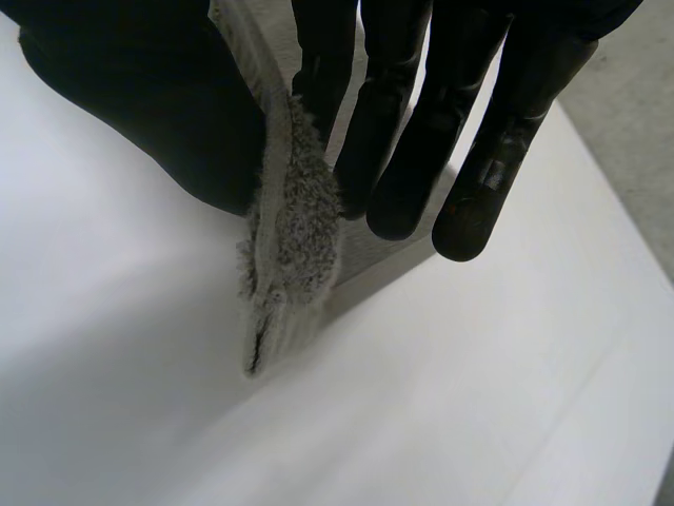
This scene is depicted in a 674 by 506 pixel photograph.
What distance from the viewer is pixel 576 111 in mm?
639

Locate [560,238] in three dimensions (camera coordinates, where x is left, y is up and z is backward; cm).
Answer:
(-29.9, 1.4, -54.3)

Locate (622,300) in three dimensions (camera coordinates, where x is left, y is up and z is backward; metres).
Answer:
(-0.394, -0.070, -0.559)

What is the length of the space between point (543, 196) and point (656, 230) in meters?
0.211

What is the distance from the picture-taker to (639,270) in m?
0.597

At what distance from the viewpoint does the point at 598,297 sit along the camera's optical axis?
1.768 ft

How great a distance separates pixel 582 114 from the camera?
2.081ft

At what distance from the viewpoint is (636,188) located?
2.016 feet

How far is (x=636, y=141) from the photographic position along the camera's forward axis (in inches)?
23.49

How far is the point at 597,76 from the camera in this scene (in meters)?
0.605

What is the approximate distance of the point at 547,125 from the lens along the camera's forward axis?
606 millimetres

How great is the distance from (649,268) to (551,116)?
268mm

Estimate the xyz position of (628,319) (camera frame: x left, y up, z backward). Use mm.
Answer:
(-395, -94, -551)

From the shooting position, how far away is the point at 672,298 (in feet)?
1.991
